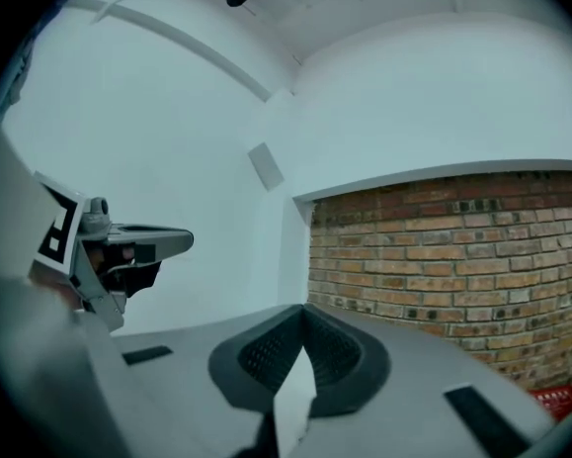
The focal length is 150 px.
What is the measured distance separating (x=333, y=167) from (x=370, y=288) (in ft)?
1.813

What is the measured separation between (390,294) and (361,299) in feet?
0.427

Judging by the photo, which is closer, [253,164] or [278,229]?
[278,229]

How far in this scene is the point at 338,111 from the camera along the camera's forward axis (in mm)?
638

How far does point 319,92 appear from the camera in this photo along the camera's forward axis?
2.536 ft

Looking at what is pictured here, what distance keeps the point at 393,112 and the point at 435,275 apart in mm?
684

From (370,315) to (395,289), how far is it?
0.504 ft

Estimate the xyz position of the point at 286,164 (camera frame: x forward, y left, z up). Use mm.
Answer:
(752, 4, 339)

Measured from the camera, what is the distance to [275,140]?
2.316 feet

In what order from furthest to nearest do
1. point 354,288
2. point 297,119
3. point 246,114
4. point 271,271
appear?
1. point 297,119
2. point 246,114
3. point 271,271
4. point 354,288

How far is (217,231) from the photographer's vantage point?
0.632 m

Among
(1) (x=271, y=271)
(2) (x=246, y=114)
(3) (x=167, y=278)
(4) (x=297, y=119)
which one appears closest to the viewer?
(3) (x=167, y=278)

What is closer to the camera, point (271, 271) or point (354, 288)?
point (354, 288)

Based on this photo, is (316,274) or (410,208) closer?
(410,208)

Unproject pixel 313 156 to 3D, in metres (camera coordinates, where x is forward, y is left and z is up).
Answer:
(0.698, -0.134, 0.364)

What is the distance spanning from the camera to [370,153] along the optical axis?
498 mm

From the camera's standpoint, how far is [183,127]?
51.4cm

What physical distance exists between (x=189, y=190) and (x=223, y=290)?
0.448m

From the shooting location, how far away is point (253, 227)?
769 millimetres

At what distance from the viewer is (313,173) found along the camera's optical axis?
0.681 metres

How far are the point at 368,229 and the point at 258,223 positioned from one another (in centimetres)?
55.2

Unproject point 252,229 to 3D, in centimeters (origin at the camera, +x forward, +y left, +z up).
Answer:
(76.3, 17.3, 0.0)

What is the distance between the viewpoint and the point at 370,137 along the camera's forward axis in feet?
1.650
